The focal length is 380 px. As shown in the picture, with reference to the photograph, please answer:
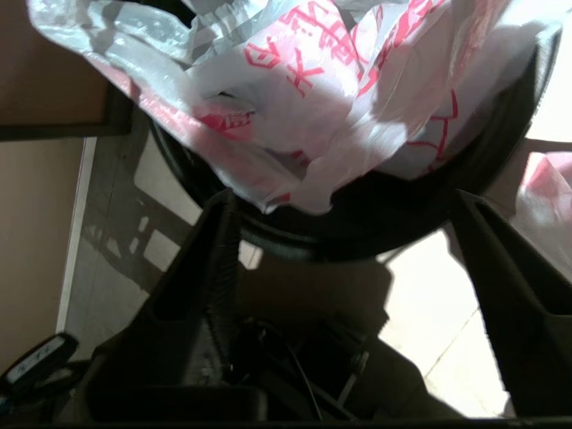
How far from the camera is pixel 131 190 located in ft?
2.325

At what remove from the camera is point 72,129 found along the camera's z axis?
1.972 feet

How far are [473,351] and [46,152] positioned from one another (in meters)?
0.729

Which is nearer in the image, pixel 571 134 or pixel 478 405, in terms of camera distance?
pixel 571 134

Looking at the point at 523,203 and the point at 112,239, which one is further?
the point at 112,239

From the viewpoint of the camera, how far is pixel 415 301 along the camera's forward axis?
0.486 m

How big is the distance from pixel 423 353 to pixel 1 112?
0.629 m

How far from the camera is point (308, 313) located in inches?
22.33

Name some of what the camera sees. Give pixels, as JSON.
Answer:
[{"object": "hanging bag", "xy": [322, 90]}]

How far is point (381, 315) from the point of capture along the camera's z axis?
0.512 meters

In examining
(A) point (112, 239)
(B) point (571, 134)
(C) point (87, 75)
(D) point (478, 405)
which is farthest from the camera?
(A) point (112, 239)

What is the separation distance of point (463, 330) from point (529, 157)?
0.223 m

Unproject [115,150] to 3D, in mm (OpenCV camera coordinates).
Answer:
(-301, -114, 709)

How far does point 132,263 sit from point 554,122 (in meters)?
0.700

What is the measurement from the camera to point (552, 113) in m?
0.376

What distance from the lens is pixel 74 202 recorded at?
757 millimetres

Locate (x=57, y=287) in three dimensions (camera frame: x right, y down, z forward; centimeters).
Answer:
(-46.1, 14.8, 81.7)

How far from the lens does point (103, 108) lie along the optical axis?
631 mm
